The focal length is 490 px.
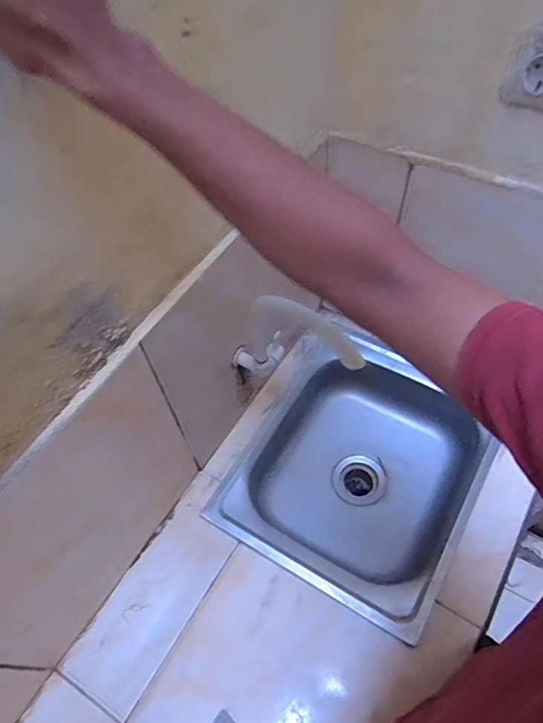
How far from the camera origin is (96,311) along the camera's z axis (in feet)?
1.714

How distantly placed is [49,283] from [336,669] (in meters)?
0.677

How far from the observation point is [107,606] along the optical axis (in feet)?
2.552

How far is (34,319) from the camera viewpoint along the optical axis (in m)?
0.455

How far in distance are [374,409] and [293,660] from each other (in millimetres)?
526

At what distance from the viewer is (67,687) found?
0.711 meters

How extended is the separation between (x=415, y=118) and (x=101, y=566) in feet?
2.780

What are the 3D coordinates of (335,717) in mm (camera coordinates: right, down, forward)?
(94, 526, 679)

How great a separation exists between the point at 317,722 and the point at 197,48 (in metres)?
0.864

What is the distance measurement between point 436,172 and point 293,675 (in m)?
0.797

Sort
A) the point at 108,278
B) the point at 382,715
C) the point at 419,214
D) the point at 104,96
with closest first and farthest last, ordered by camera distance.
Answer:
the point at 104,96
the point at 108,278
the point at 382,715
the point at 419,214

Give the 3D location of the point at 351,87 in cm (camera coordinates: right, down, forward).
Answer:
(11.5, -39.3, 74.0)

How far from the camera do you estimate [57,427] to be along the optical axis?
52.4 cm

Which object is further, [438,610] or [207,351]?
[207,351]

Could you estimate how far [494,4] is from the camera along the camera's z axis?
1.906 ft

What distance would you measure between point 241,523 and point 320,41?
74.6 centimetres

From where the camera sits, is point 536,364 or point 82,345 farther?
point 82,345

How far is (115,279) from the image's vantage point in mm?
529

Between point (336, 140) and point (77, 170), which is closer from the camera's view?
point (77, 170)

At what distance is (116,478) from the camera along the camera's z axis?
2.701ft

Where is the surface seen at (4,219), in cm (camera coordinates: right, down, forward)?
(-21.2, -11.1, 39.4)

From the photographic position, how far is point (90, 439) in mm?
797

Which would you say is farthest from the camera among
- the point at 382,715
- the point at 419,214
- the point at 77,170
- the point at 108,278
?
the point at 419,214
